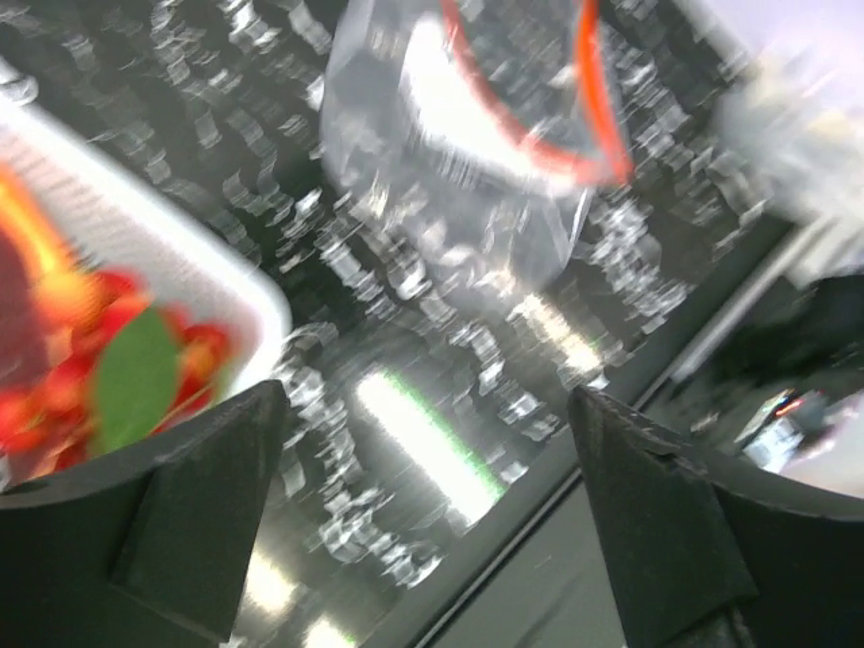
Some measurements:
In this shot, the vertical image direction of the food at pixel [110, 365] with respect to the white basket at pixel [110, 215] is down.
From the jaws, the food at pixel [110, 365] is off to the left as seen in the photo.
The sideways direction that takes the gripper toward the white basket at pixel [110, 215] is left.
